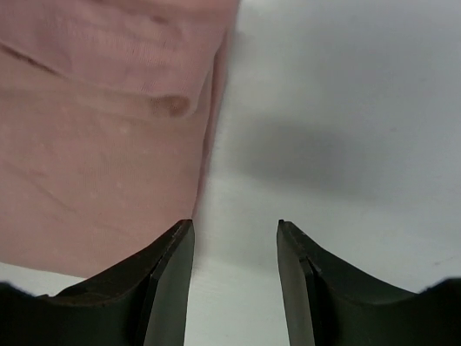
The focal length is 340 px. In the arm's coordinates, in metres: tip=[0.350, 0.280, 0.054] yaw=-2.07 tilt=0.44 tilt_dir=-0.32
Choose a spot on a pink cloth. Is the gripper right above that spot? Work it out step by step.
Pink cloth: at (81, 64)
Spot straight below the gripper: (241, 182)
Error right in the picture ≈ -0.069 m
Error up in the picture ≈ 0.066 m
Picture right, in the arm's axes = (cos(yaw), sin(yaw)) = (cos(-2.07), sin(-2.07)) = (-0.479, -0.878)
Picture up, in the arm's axes = (-sin(yaw), cos(yaw)) = (0.878, -0.479)
Move = error right * picture right + error up * picture up = -0.069 * (-0.479, -0.878) + 0.066 * (0.878, -0.479) = (0.091, 0.029) m
Goal = tip + move = (0.350, 0.280) + (0.091, 0.029) = (0.441, 0.309) m
Distance to move = sqrt(0.091^2 + 0.029^2) = 0.096 m
Lined up (within 0.02 m)? 0.096 >= 0.02, so no
